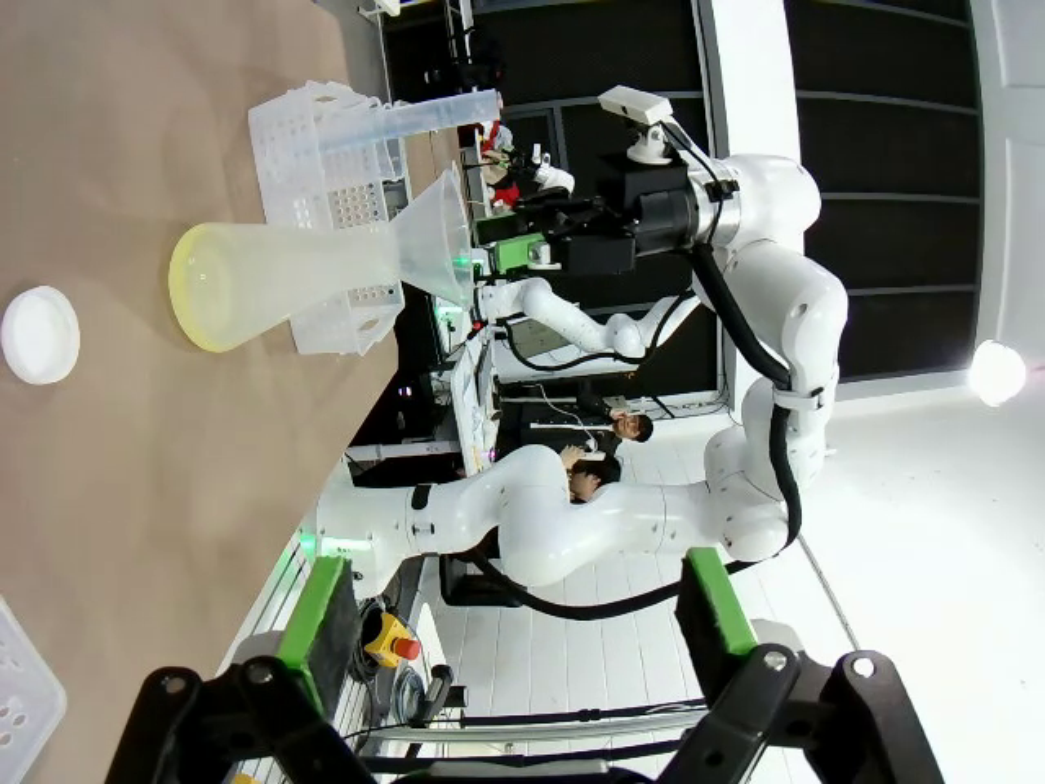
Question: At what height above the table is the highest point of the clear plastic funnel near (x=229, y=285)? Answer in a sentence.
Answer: The top of the clear plastic funnel near (x=229, y=285) is 6.4 inches above the table.

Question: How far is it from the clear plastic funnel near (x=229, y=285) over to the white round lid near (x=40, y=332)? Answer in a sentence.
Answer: In the real scene, the clear plastic funnel near (x=229, y=285) and the white round lid near (x=40, y=332) are separated by 6.3 inches, point to point.

